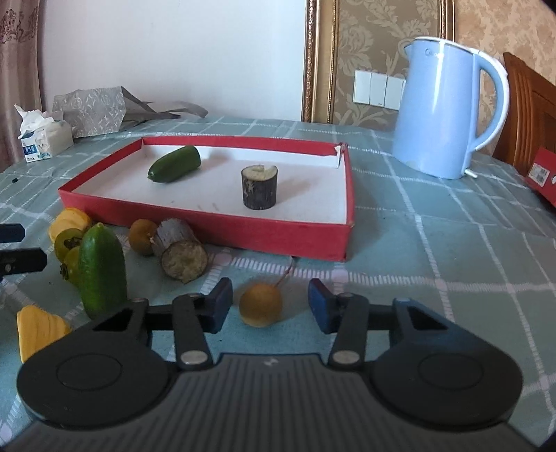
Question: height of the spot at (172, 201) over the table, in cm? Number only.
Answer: 0.0

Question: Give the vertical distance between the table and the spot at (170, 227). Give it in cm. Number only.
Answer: 3.3

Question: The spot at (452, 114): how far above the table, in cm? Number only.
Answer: 10.7

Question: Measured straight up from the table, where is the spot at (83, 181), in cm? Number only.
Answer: 2.4

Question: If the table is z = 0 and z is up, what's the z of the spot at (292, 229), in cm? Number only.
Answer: 3.1

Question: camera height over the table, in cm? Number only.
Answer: 13.9

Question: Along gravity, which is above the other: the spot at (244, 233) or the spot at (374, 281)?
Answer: spot at (244, 233)

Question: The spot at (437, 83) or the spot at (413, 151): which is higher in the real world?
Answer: spot at (437, 83)

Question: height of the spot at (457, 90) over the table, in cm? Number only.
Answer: 14.8

